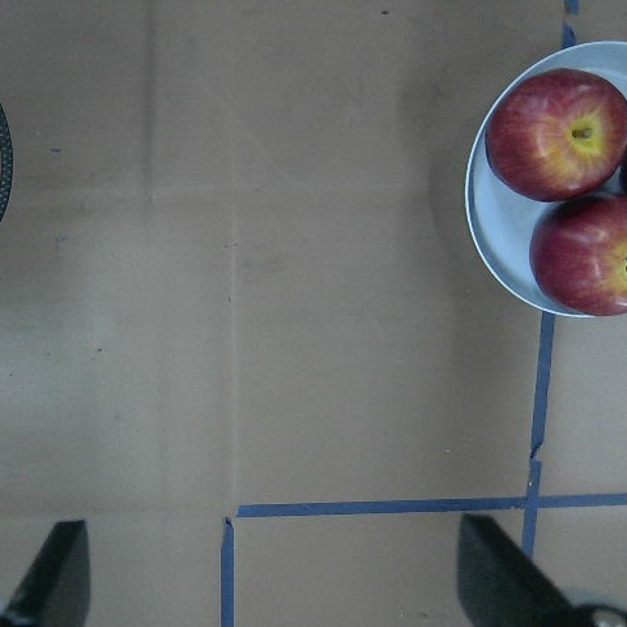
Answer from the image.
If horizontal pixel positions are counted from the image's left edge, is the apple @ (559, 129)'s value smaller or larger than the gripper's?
larger

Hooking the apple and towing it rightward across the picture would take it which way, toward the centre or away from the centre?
away from the centre

